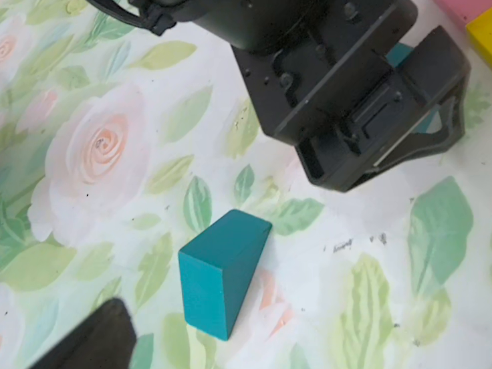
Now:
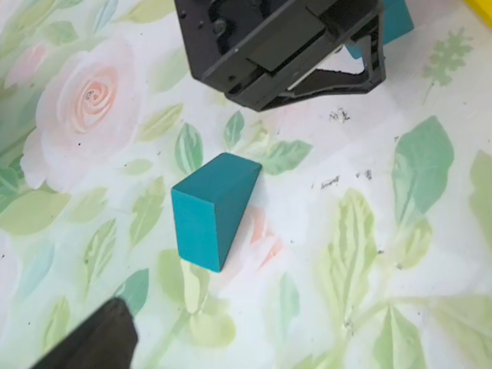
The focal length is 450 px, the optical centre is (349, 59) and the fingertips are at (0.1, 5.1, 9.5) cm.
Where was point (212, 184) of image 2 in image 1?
[222, 247]
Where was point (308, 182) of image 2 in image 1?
[320, 245]
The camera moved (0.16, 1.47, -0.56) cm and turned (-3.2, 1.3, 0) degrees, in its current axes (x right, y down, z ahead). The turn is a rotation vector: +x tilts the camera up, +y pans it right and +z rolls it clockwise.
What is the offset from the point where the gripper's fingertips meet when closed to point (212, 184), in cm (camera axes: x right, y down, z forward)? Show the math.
Match in image 1: (222, 247)
Lens distortion: small, but non-square pixels can throw off triangulation
Depth ≈ 23.9 cm
Right of the camera ≈ -7.3 cm
Down from the camera ≈ 6.2 cm
From the fingertips = (right, down, depth) − fingertips = (-7.3, 6.2, 23.9) − (0.1, 5.1, 9.5) = (-7.4, 1.1, 14.4) cm
Between the fingers? no
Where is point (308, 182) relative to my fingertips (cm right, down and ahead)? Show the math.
Match in image 1: (320, 245)
Lens distortion: small, but non-square pixels can throw off triangulation
Depth ≈ 24.3 cm
Right of the camera ≈ -2.2 cm
Down from the camera ≈ 6.2 cm
From the fingertips = (right, down, depth) − fingertips = (-2.2, 6.2, 24.3) − (0.1, 5.1, 9.5) = (-2.3, 1.1, 14.8) cm
Between the fingers? no
